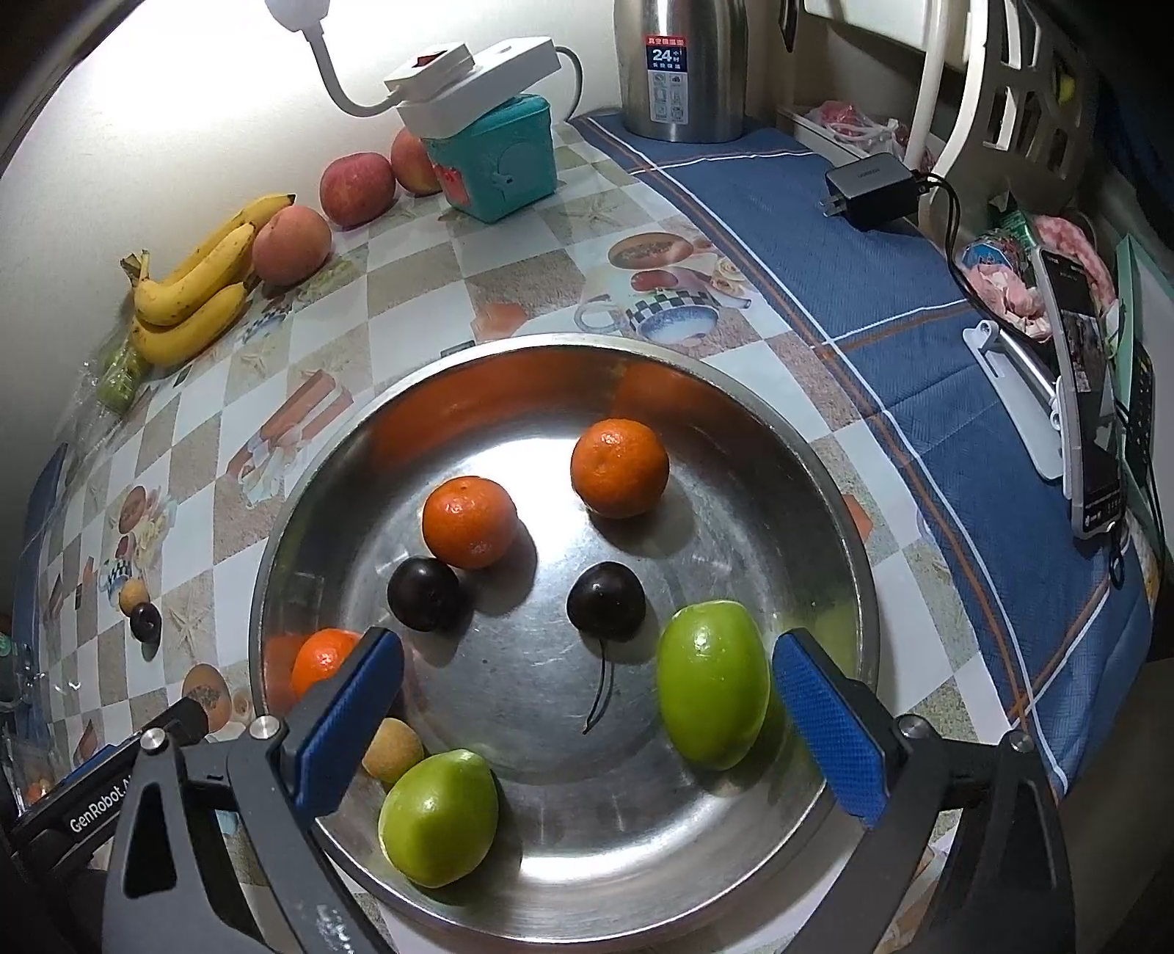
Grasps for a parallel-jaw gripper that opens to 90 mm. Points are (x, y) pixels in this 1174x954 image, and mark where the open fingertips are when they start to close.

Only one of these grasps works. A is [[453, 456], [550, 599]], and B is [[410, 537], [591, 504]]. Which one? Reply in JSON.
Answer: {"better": "A", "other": "blocked"}

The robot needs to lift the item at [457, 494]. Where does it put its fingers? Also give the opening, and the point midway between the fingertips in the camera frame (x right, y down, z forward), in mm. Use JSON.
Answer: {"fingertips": [[424, 495], [489, 630]], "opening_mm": 66, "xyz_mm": [-52, 21, 173]}

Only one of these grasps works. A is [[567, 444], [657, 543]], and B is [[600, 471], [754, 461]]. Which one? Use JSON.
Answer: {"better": "A", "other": "finger_hits_object"}

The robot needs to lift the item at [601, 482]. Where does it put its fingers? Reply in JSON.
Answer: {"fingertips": [[547, 491], [693, 477]]}

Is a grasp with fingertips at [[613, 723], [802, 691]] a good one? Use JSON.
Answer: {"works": true}

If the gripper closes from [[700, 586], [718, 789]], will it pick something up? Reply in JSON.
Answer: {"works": true}

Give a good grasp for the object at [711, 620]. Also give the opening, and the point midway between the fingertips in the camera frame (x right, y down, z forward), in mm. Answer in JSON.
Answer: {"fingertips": [[624, 693], [787, 680]], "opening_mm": 58, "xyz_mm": [43, 64, 142]}

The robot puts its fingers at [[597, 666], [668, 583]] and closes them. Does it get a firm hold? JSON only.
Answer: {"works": false, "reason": "slips"}

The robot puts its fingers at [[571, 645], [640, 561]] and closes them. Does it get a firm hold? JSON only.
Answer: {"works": true}

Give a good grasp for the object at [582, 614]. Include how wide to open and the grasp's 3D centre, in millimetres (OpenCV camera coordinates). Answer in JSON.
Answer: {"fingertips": [[604, 657], [608, 553]], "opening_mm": 39, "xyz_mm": [8, 37, 162]}

